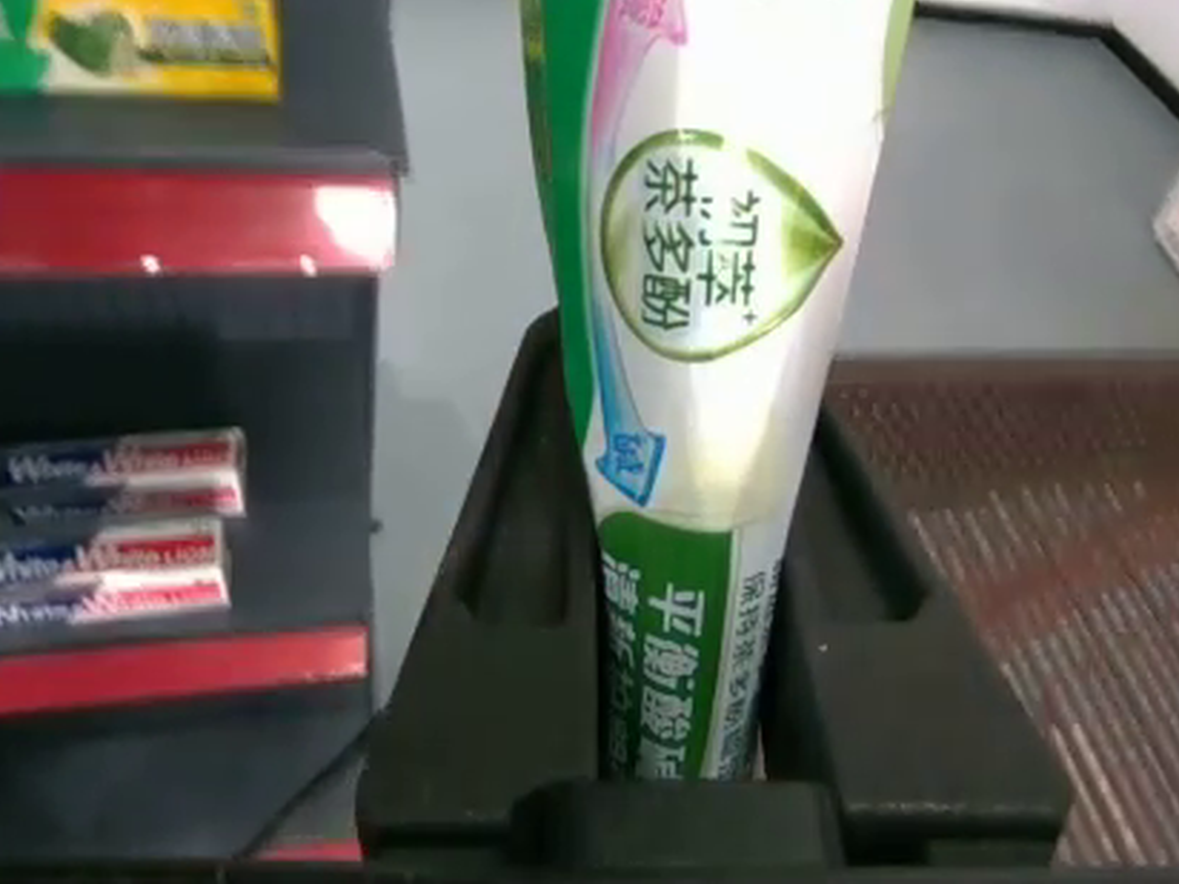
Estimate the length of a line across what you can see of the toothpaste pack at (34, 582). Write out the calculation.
True size ~ 5.9 cm
Endpoints: (30, 535), (38, 621)
Size in the image = sqrt((38 - 30)**2 + (621 - 535)**2) = 86 px
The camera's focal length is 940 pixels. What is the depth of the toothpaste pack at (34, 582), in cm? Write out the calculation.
Depth = focal length * true size / size in the image = 940 * 5.9 / 86 = 64.5 cm
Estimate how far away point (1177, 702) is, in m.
0.465
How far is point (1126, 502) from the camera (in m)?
0.540
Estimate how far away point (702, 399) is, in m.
0.066
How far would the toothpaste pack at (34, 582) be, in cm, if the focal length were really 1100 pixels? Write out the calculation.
Depth = focal length * true size / size in the image = 1100 * 5.9 / 86 = 75.5 cm
